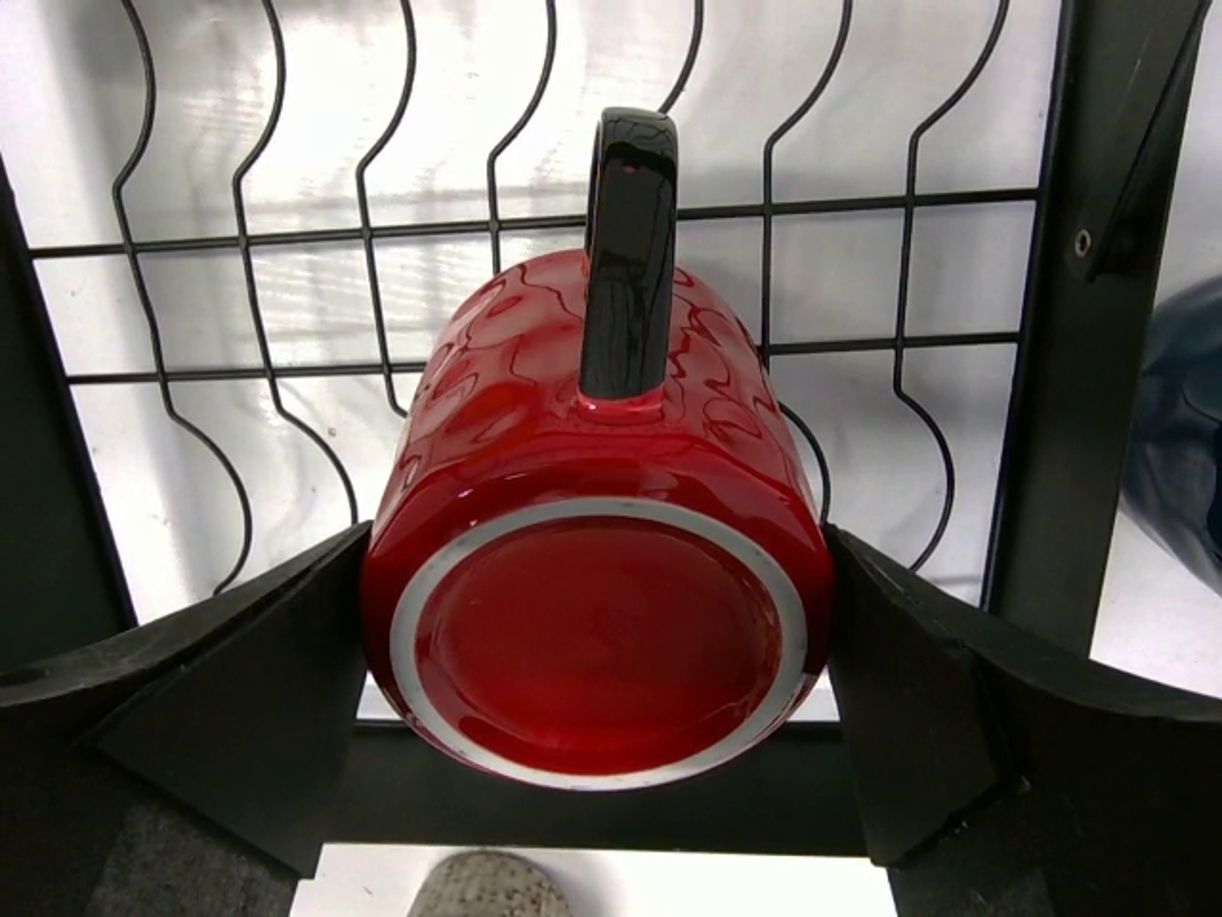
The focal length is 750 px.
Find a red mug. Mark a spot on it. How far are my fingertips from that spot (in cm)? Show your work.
Where the fingertips would meet: pixel (598, 547), depth ≈ 14.9 cm
Red mug: pixel (602, 575), depth ≈ 10.8 cm
Forward = object depth - fingertip depth = 10.8 - 14.9 = -4.1 cm
Right of the fingertips ≈ 0.2 cm
Down from the fingertips ≈ -0.1 cm
Distance = sqrt(forward^2 + right^2 + down^2) = sqrt((-4.1)^2 + 0.2^2 + (-0.1)^2) = 4.1 cm
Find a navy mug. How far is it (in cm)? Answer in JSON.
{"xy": [1175, 440], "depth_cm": 18.4}
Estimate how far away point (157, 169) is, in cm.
21.7
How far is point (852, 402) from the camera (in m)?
0.228
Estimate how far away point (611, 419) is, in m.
0.110
